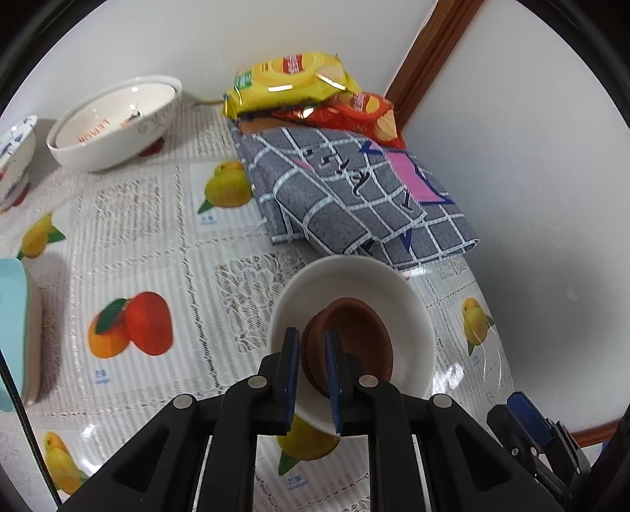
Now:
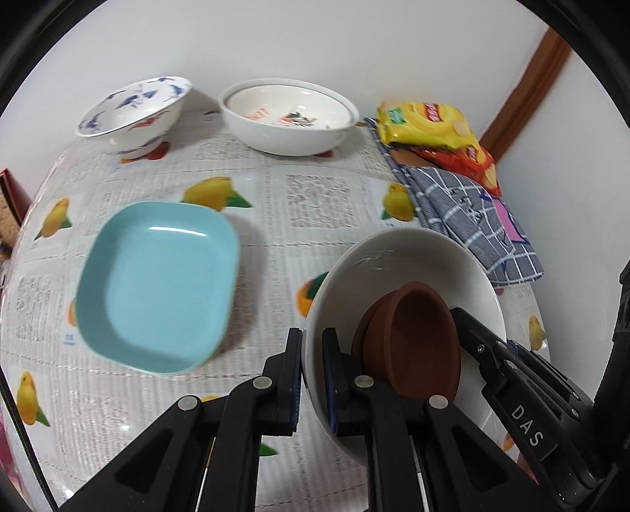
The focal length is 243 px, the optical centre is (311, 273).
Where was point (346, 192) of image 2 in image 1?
[155, 191]
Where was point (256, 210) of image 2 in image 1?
[68, 241]
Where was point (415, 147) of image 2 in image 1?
[277, 111]
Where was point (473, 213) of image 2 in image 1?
[348, 174]
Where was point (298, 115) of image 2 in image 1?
[137, 114]
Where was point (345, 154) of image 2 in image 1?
[179, 144]
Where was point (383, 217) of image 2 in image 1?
[200, 209]
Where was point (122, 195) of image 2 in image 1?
out of view
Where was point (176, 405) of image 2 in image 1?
on the gripper
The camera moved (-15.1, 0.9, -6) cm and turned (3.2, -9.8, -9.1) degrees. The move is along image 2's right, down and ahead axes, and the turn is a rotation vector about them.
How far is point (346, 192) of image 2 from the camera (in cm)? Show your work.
Match in image 1: (155, 191)
Lens distortion: too large to triangulate
Estimated depth ≈ 29.1 cm
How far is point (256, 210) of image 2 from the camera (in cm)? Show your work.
Match in image 1: (68, 241)
Lens distortion: too large to triangulate
Estimated depth ≈ 25.0 cm
